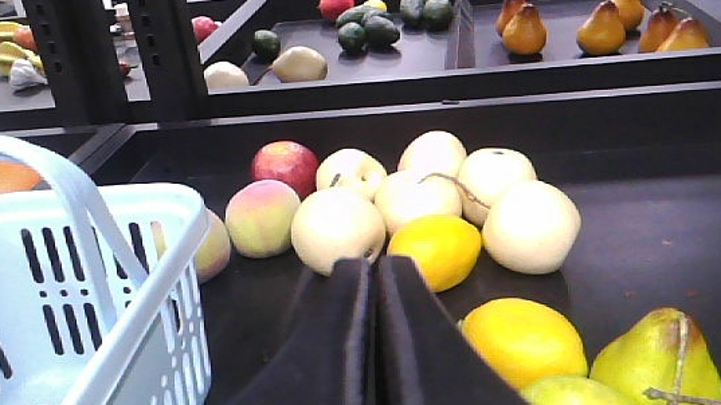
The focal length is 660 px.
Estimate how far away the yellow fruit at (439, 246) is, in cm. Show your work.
Actual size ≈ 6.6 cm
Opposite edges: (409, 221), (469, 272)
Size in pixels = √((469 − 409)² + (272 − 221)²) = 79 px
Distance from the camera = focal length × actual size / size in pixels = 660 × 6.6 / 79 = 55.1 cm
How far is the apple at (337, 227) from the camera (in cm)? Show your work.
Actual size ≈ 8.3 cm
Opposite edges: (291, 241), (380, 215)
Size in pixels = √((380 − 291)² + (241 − 215)²) = 93 px
Distance from the camera = focal length × actual size / size in pixels = 660 × 8.3 / 93 = 58.9 cm
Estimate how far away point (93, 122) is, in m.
0.890
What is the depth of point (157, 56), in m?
0.834
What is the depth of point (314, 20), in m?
1.558
